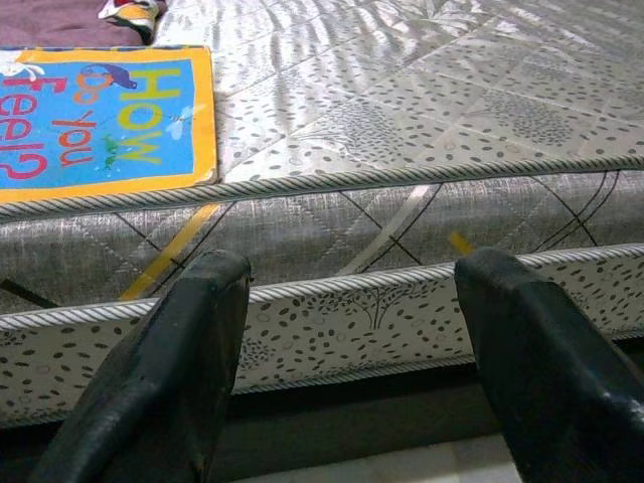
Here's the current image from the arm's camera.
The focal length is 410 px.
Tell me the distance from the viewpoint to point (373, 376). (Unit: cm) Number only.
40.8
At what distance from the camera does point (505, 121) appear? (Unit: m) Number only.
0.362
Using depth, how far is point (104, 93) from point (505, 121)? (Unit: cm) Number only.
33.6
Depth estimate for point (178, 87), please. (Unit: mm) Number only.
339
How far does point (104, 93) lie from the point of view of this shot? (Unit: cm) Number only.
32.2
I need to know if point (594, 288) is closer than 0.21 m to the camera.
no
